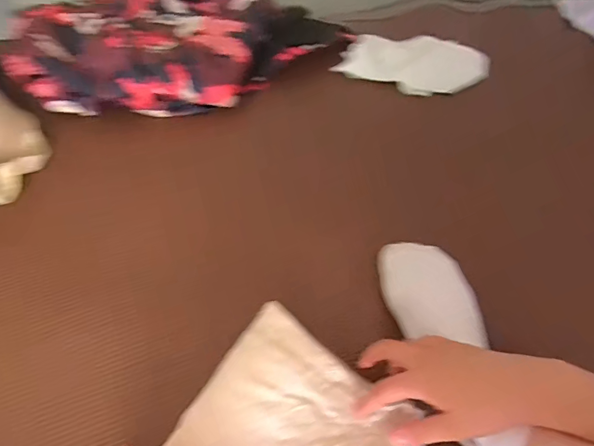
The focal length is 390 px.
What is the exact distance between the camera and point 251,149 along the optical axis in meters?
0.75

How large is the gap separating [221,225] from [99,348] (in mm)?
296

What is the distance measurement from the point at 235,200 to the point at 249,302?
19.6 cm

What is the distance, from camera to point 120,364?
67.0 centimetres

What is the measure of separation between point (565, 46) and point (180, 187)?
2.613 ft

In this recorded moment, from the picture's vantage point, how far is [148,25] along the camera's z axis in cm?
63.5

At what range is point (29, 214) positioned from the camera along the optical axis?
65.5cm

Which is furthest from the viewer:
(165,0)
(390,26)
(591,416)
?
(390,26)

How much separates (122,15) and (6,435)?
0.64 meters

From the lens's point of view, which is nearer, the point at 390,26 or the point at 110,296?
the point at 110,296

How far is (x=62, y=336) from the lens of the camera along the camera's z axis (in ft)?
2.11

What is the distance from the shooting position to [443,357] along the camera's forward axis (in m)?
0.35

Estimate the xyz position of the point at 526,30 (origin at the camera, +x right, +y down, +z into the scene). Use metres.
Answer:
(0.510, -0.428, 0.877)

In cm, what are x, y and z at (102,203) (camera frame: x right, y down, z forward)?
(-35.6, -3.7, 72.3)

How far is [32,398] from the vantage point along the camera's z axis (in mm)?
581

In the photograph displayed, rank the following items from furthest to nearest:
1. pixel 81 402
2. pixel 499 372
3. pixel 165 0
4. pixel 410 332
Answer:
pixel 165 0, pixel 81 402, pixel 410 332, pixel 499 372

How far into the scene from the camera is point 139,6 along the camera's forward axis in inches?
25.94

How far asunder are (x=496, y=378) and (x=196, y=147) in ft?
2.06

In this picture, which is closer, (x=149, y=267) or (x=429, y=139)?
(x=429, y=139)

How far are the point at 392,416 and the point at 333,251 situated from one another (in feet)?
1.19

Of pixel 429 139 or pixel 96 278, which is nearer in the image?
pixel 429 139

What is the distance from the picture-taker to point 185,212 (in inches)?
30.08

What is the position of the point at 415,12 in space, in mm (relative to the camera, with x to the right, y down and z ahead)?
(224, -398, 745)
